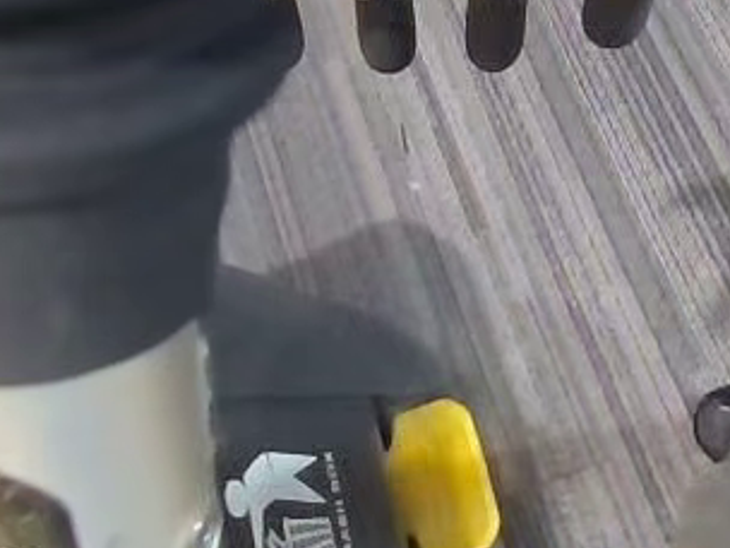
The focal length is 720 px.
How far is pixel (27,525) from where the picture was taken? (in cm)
6.8 centimeters
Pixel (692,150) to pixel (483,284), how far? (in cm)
21.7 centimeters
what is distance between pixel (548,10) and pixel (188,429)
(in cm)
70.7 centimeters
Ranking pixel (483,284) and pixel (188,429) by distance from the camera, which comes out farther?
pixel (483,284)
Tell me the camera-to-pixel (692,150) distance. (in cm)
60.4 centimeters
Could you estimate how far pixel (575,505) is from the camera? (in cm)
59.5 centimeters
